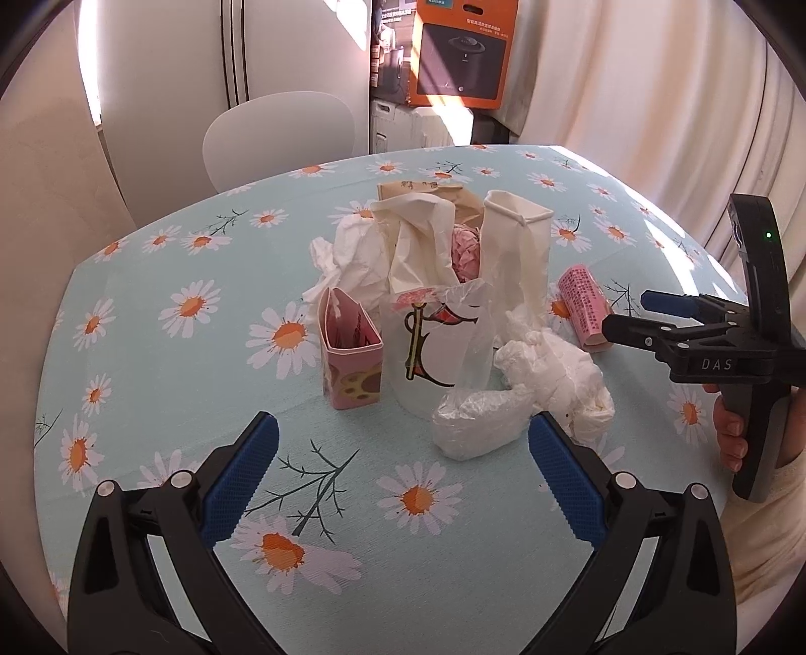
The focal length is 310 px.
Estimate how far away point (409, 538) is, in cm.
12.6
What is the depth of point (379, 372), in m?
0.144
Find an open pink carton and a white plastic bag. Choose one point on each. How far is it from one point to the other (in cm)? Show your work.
Open pink carton: pixel (349, 363), depth: about 13.0 cm
White plastic bag: pixel (432, 347), depth: about 13.9 cm
Offset across the image: about 3.6 cm
Depth offset = 13.9 - 13.0 = 0.9 cm
Distance = sqrt(offset across the image^2 + depth offset^2) = sqrt(3.6^2 + 0.9^2) = 3.7 cm
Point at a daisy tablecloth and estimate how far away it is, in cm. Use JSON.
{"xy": [150, 352], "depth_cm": 17.8}
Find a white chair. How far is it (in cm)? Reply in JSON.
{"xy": [282, 135], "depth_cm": 62.0}
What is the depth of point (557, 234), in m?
0.305
